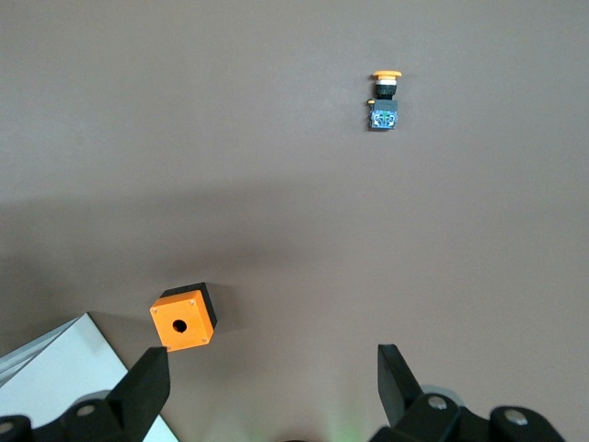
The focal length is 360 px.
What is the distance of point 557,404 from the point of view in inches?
25.11

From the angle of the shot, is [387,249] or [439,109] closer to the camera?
[439,109]

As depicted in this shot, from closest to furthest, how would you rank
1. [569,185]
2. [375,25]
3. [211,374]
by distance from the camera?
[375,25]
[569,185]
[211,374]

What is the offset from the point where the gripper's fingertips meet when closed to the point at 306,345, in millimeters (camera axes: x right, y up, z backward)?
(27, -152, -448)

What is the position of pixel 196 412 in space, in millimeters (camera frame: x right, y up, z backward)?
(-183, -349, -647)

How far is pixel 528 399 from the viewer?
0.636 m

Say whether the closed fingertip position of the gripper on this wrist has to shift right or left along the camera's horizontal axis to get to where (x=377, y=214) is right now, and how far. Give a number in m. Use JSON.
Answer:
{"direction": "right", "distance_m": 0.137}

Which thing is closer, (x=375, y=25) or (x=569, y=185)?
(x=375, y=25)

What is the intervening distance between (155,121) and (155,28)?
0.414ft

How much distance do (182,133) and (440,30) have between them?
395mm

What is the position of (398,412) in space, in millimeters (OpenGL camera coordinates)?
(34, -64, -119)

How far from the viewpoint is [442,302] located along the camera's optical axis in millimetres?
591

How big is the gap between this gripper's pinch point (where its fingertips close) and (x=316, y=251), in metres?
0.410

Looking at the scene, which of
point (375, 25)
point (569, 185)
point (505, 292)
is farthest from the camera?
point (505, 292)

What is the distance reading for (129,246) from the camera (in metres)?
0.571

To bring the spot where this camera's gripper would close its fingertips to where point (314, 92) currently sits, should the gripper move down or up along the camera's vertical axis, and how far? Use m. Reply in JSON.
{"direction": "up", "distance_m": 0.247}

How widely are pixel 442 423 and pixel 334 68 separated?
1.615 ft

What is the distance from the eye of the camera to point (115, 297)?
1.945 ft

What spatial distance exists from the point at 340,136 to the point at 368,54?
4.69 inches

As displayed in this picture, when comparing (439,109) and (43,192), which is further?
(43,192)

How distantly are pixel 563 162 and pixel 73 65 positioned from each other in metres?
0.738

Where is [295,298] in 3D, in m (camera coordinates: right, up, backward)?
(-0.001, -0.126, -0.591)

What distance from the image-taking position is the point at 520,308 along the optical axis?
593 millimetres

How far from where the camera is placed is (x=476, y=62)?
50.1 cm

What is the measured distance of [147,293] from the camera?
0.590 meters

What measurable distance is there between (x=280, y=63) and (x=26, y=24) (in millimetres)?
357

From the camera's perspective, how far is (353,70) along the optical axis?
50.5 centimetres
